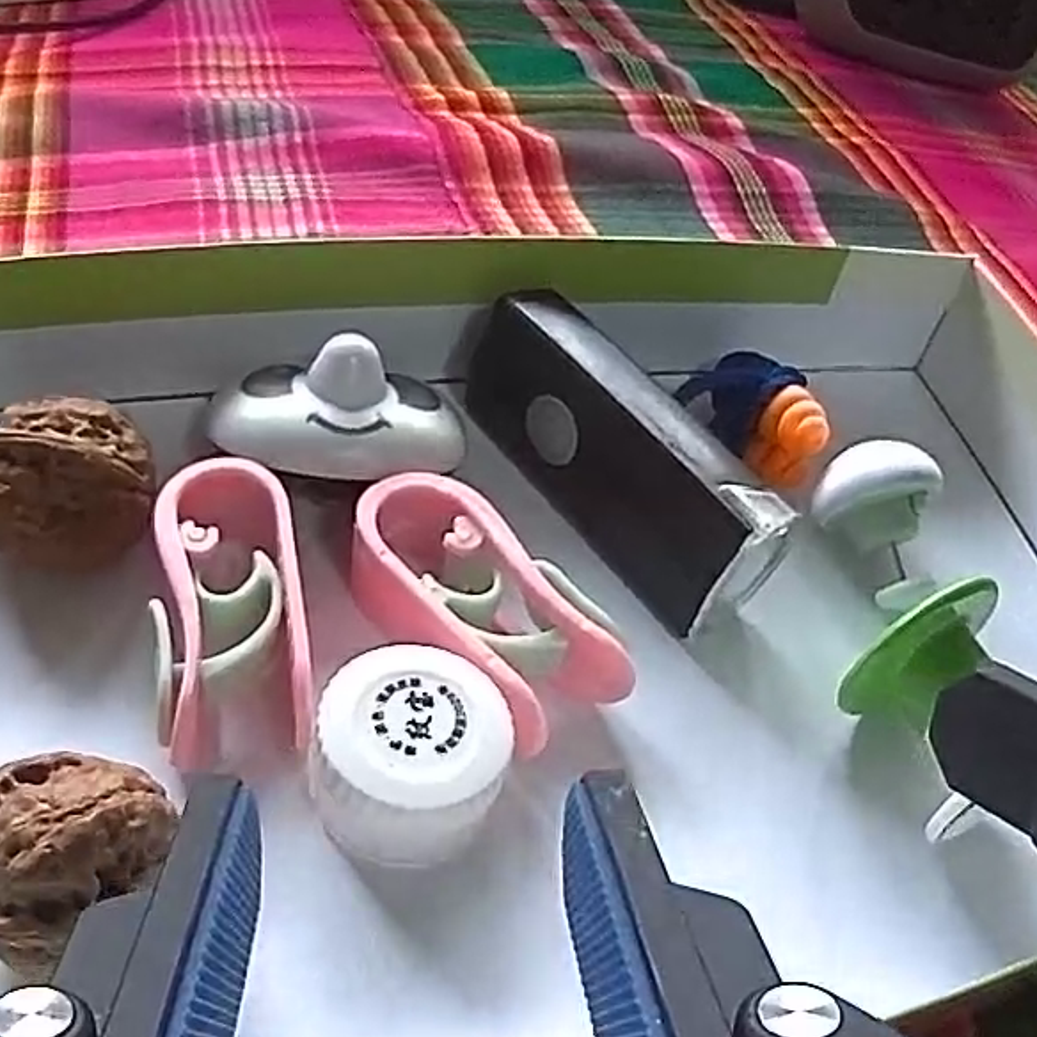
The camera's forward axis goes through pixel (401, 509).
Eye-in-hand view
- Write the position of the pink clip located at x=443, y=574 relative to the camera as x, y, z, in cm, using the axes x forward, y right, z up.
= (17.9, 0.6, -0.8)
